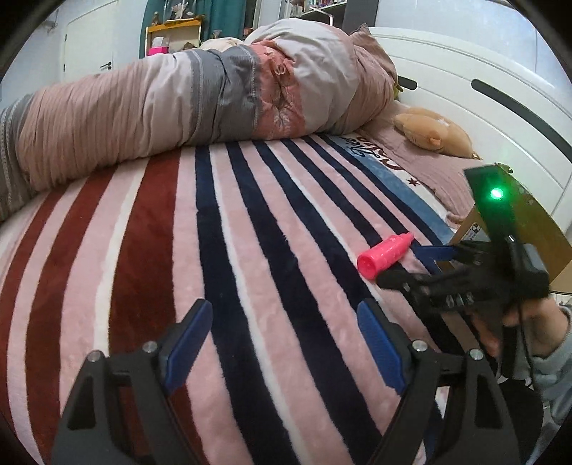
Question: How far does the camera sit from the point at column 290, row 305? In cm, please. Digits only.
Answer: 20.5

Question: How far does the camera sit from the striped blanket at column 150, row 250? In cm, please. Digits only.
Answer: 22.6

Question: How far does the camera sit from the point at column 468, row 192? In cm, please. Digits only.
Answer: 34.1

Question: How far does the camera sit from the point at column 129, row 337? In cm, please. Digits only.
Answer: 15.1

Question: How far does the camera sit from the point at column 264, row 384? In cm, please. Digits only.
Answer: 14.9

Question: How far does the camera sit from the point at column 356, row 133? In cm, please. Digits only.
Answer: 64.4

